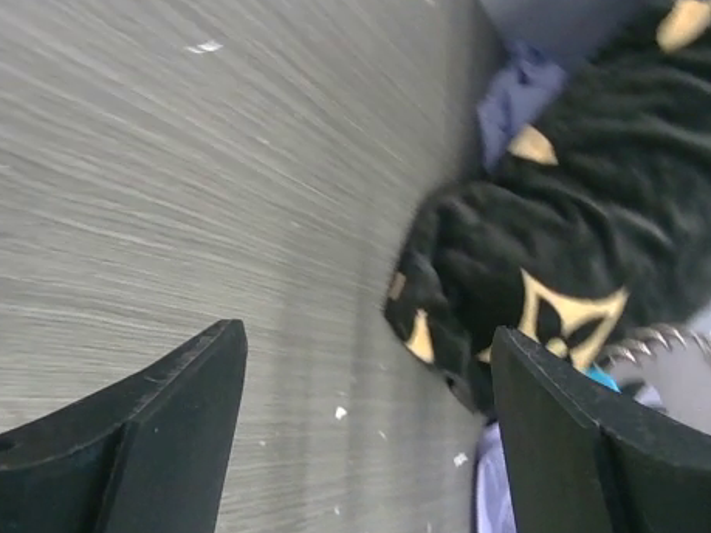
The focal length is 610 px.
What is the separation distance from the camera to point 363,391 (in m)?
0.44

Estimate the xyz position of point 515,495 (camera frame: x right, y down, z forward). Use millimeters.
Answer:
(33, 47, 125)

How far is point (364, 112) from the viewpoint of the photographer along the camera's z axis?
0.47 metres

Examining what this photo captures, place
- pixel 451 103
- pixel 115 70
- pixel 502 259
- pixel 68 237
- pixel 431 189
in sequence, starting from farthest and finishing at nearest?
pixel 451 103 → pixel 431 189 → pixel 502 259 → pixel 115 70 → pixel 68 237

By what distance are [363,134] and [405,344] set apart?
17.3 centimetres

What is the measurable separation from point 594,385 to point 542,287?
0.45 m

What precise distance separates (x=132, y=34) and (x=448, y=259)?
33.3cm

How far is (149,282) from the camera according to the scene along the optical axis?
27.7 centimetres

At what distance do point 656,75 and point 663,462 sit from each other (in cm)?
61.6

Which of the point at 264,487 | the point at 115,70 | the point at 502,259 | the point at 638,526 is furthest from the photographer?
the point at 502,259

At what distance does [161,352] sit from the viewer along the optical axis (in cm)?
28.1

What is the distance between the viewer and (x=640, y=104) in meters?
0.58

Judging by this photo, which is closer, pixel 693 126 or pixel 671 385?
pixel 671 385

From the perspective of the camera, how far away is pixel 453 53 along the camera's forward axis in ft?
2.15

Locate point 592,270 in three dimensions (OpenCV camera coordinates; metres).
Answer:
(0.213, 0.004, 0.537)

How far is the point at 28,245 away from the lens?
229 mm

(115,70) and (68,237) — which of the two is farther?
(115,70)

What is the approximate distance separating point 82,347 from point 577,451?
0.699 feet

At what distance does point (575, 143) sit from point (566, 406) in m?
0.54

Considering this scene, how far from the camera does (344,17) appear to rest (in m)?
0.45

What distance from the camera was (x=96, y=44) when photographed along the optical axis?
261 millimetres

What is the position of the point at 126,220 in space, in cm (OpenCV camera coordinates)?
(-10.0, -2.0, 26.8)
